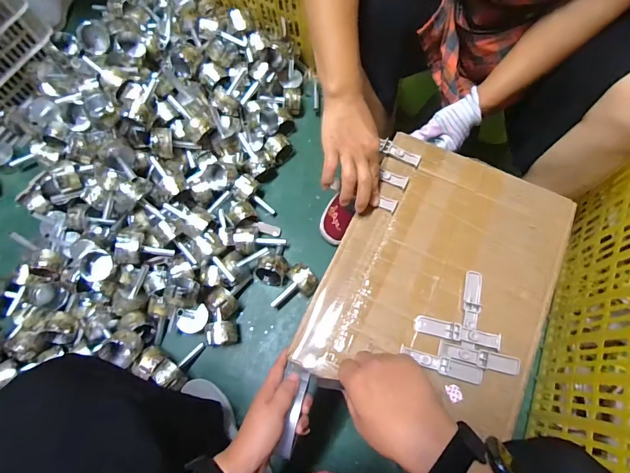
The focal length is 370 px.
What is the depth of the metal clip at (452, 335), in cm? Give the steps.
Edges: (414, 322), (500, 342)
Real span ≈ 11.0 cm
Apparent span = √((500 − 414)² + (342 − 322)²) = 88 px
Depth = focal length × real span / apparent span = 370 × 11.0 / 88 = 46.2 cm
